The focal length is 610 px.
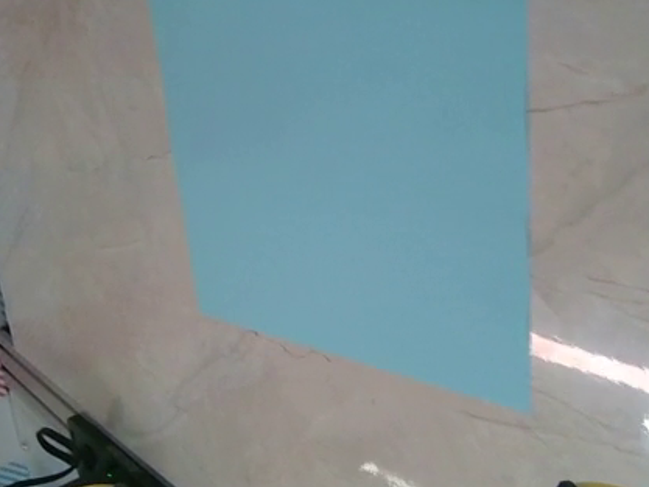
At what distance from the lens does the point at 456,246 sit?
202 mm

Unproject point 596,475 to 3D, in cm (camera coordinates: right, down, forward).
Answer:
(8.4, 7.1, 18.2)

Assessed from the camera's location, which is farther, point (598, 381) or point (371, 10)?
point (371, 10)

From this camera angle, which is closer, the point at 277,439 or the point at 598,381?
the point at 598,381

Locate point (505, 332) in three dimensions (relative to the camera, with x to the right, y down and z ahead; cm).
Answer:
(5.8, 2.9, 19.5)

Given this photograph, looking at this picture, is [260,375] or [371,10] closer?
[371,10]

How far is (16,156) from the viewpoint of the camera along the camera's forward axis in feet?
1.605

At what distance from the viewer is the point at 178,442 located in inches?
15.62

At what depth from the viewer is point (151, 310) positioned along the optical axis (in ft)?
1.242

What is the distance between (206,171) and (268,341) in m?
0.087

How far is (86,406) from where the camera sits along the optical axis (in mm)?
515

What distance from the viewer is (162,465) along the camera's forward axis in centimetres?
42.7

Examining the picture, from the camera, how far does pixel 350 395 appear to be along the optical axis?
0.847 feet

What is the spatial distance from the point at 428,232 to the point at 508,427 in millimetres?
71

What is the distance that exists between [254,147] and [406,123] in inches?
3.32

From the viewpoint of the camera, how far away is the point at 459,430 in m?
0.218

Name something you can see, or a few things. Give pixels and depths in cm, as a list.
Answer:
- paper (347,142): 22.7 cm

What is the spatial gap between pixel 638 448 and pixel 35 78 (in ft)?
1.378
